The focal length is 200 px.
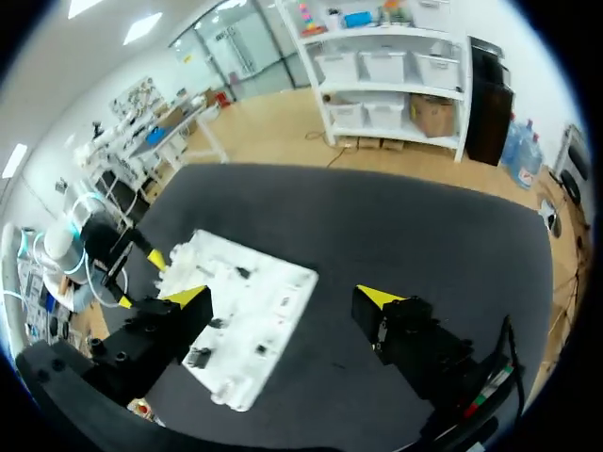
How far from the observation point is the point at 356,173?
375 millimetres

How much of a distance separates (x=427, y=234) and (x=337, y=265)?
0.15 meters

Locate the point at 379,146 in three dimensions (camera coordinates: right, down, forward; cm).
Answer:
(68.7, -58.0, 137.1)

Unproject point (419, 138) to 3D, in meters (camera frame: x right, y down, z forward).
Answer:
(0.923, -0.588, 1.125)

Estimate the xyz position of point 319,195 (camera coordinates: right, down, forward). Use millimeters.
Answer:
(55, -48, 374)

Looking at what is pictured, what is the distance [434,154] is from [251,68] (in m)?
3.07

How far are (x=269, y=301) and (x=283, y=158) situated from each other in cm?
158.4

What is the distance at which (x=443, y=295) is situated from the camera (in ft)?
0.64

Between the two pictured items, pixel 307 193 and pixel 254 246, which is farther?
pixel 307 193

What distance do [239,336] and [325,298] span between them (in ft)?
0.47

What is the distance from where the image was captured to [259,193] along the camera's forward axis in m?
0.44

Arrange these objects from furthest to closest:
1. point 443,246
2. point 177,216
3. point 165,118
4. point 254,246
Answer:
point 165,118, point 177,216, point 254,246, point 443,246

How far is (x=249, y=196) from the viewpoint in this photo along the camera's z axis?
44.5 cm

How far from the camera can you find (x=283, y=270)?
0.993ft

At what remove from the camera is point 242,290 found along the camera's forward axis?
305mm

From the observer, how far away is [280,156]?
1.75m

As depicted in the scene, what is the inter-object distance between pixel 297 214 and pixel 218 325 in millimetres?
242

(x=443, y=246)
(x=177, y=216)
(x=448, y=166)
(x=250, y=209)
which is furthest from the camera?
(x=448, y=166)

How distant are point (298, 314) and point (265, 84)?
359.9 cm

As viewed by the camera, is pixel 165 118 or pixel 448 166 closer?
pixel 448 166

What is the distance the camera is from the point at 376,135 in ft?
4.33

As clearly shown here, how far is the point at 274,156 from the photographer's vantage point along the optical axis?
1.78 meters

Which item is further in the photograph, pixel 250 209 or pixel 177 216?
pixel 177 216
